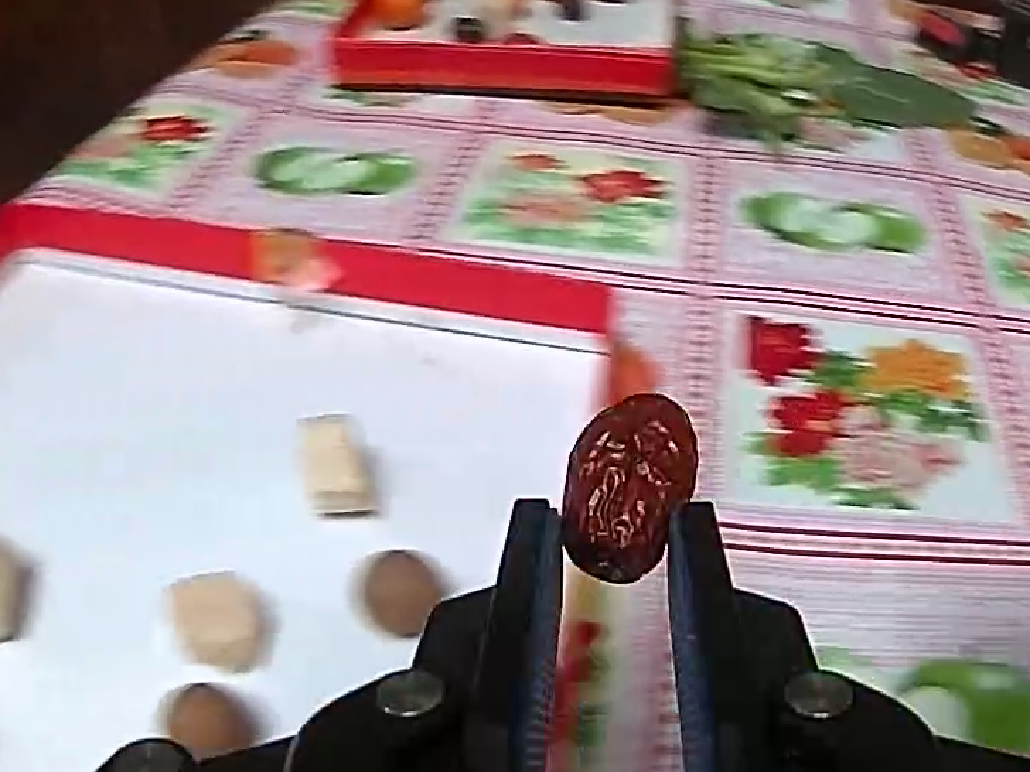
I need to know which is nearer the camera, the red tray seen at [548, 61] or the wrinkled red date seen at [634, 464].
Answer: The wrinkled red date.
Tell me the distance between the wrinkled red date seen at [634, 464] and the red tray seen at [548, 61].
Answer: ~31.8 cm.
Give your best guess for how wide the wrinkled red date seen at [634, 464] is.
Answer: ~1.7 cm.
